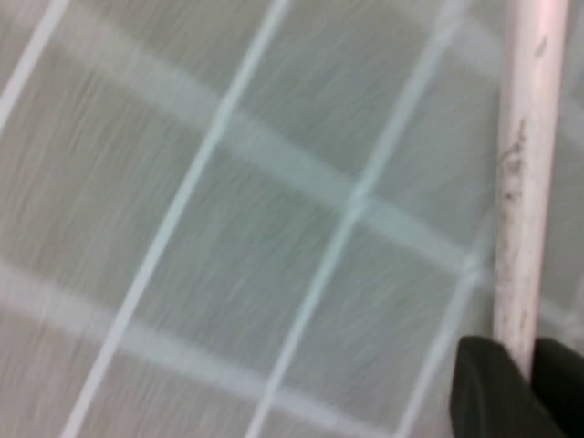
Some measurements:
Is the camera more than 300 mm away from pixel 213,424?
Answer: no
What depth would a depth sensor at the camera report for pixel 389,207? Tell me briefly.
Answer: It's about 149 mm away.
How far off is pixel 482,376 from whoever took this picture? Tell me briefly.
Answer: Somewhere near 97 mm.
